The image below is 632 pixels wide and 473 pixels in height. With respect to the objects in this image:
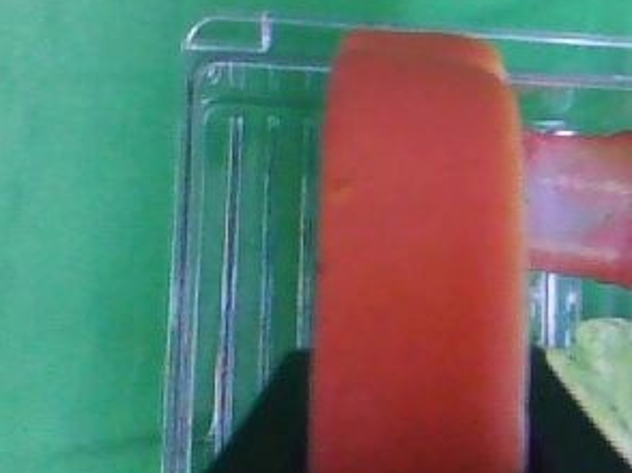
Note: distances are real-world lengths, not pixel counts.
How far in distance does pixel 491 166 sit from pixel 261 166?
223 mm

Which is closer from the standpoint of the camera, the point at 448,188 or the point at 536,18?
the point at 448,188

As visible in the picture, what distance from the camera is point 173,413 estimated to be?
0.31m

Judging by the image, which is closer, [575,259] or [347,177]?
[347,177]

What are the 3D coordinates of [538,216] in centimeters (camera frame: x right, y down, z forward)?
(6.9, -0.6, 32.4)

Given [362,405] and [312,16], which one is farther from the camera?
[312,16]

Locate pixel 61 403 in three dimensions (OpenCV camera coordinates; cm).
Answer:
(-7.0, 4.5, 30.7)

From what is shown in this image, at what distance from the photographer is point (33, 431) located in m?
0.31

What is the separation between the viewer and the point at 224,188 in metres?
0.31

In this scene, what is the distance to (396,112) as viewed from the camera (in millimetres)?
95

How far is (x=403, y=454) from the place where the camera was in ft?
0.29

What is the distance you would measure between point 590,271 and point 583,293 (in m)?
0.02

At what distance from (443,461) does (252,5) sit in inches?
9.48

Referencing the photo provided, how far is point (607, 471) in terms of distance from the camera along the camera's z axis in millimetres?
90

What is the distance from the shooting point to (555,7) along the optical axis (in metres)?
0.33

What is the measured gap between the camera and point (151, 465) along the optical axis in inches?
12.24

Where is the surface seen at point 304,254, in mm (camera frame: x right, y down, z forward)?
(-3, 5, 317)

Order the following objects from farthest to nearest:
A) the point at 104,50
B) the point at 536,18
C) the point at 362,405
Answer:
1. the point at 536,18
2. the point at 104,50
3. the point at 362,405

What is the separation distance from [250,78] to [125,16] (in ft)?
0.13

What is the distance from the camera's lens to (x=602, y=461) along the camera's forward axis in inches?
3.59

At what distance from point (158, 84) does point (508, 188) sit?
227mm

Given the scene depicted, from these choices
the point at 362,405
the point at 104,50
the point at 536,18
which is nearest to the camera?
the point at 362,405

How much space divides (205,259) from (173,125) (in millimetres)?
40
